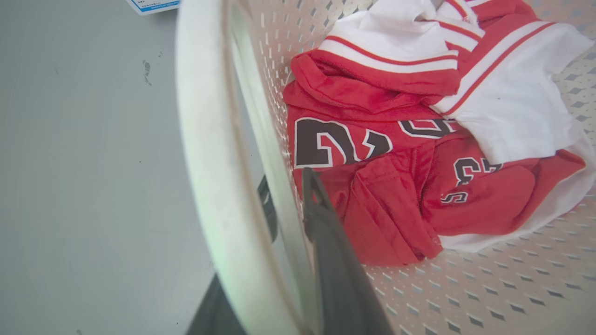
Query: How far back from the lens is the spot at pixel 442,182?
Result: 0.194 meters.
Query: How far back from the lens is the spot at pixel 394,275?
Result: 0.186 meters.
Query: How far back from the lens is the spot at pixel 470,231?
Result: 0.194 meters.
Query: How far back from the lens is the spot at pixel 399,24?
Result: 0.185 meters.
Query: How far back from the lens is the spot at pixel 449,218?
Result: 0.195 meters.
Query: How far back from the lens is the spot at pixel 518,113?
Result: 0.185 meters.
